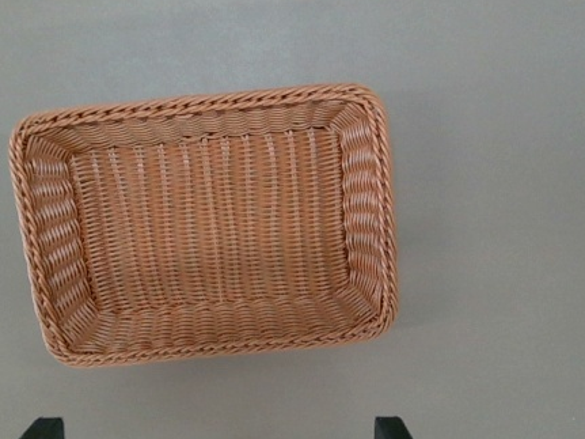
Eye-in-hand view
Operator: Camera-to-surface at 30,124 range, in centimetres?
Robot: About 44 centimetres from the camera.
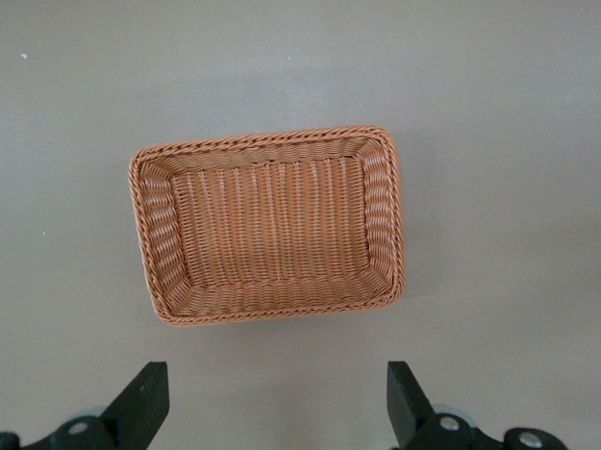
Operator: Camera-to-surface at 375,405 range, in centimetres?
Robot: About 59 centimetres from the camera.
